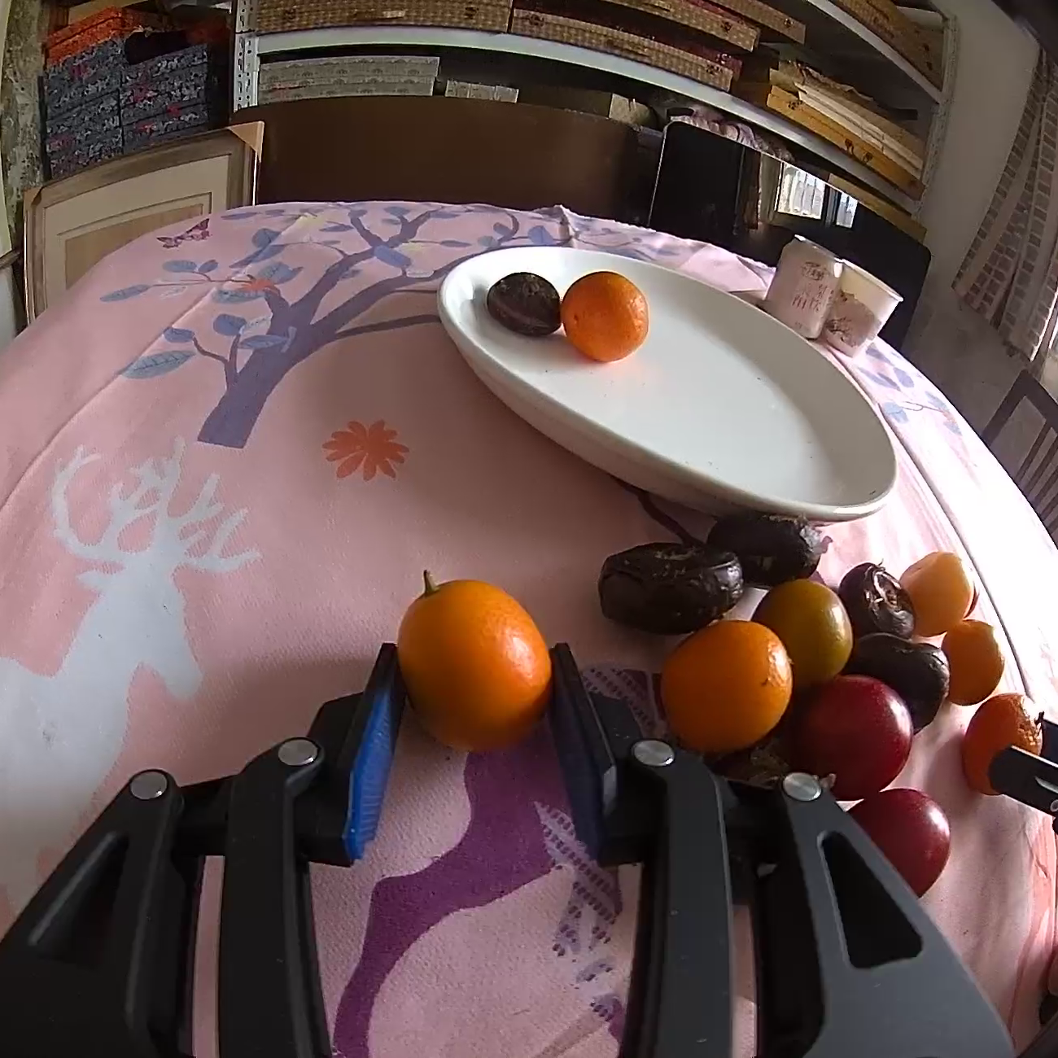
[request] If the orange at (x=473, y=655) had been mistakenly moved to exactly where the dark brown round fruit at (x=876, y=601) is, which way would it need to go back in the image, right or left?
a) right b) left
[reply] b)
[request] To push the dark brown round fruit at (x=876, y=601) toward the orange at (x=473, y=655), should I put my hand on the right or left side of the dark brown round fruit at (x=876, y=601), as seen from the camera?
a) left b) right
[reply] b)
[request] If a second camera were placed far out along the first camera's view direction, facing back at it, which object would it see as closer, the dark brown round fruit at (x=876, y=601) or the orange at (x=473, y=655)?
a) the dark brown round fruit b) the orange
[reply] a)
